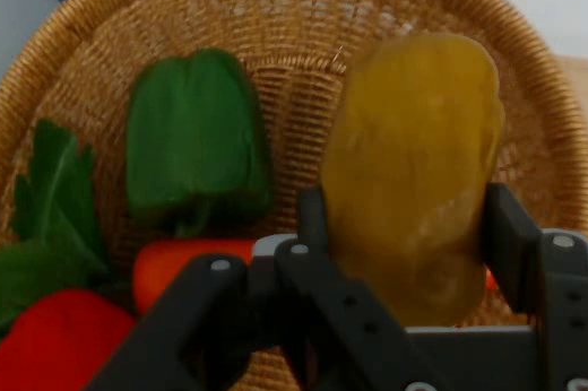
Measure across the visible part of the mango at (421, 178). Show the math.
Real size ~ 4.4 cm
Edge pixels: (321, 167), (484, 186)
Apparent size = sqrt((484 - 321)**2 + (186 - 167)**2) = 164 px
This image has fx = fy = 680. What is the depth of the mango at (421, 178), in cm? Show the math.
Distance from the camera = focal length * real size / apparent size = 680 * 4.4 / 164 = 18.2 cm
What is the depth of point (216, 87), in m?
0.32
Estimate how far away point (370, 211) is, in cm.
17.7
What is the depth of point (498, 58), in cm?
32.1
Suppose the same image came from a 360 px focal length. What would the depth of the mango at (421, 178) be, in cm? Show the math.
Distance from the camera = focal length * real size / apparent size = 360 * 4.4 / 164 = 9.7 cm
